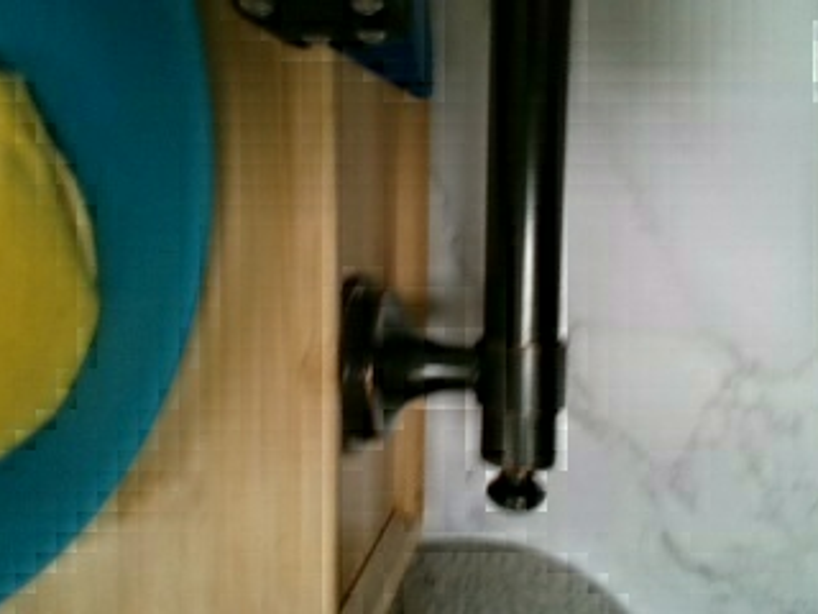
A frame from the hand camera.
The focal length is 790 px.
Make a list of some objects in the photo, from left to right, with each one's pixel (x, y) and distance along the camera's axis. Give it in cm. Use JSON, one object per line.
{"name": "gray round mat", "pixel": [443, 576], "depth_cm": 29.2}
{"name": "black metal bar handle", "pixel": [522, 349], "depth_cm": 21.1}

